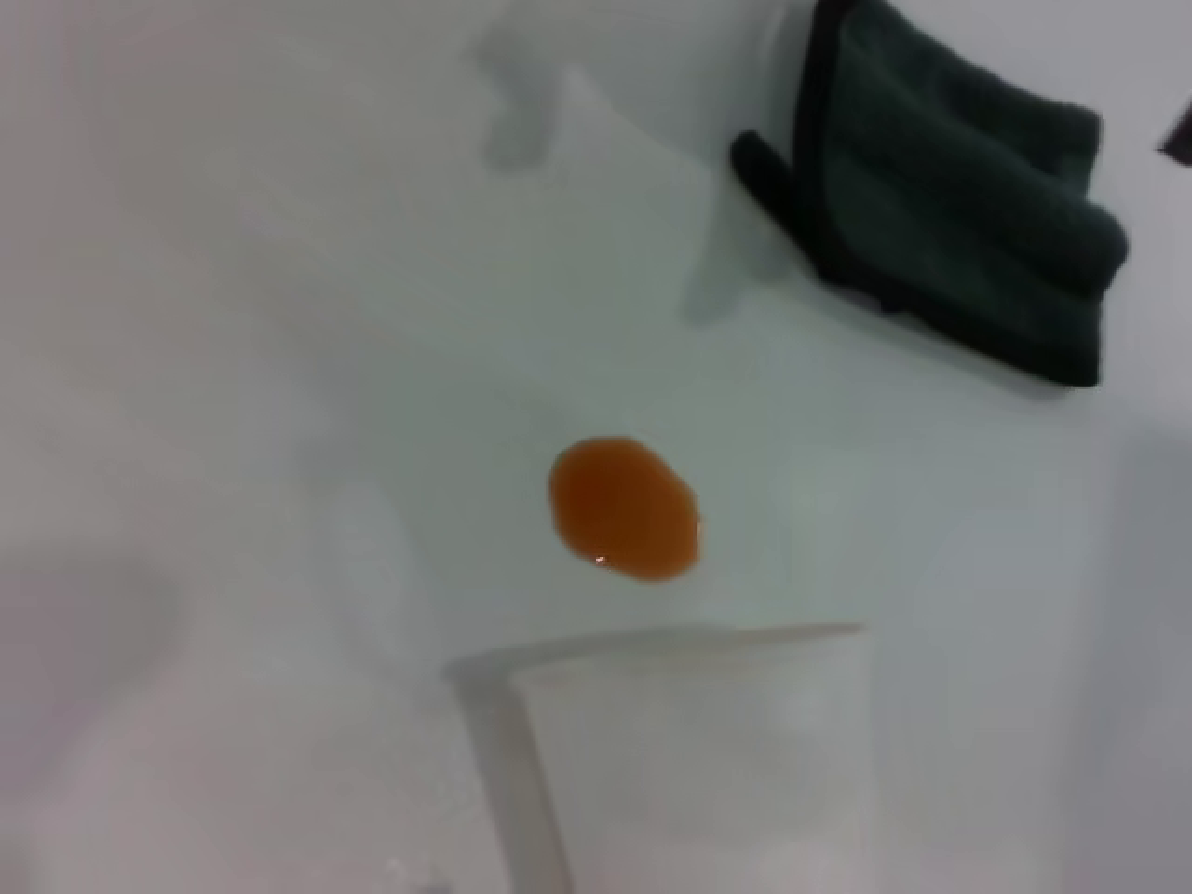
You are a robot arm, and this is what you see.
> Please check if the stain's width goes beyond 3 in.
No
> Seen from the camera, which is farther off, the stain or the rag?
The rag
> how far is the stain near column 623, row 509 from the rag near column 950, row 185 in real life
About 5.5 in
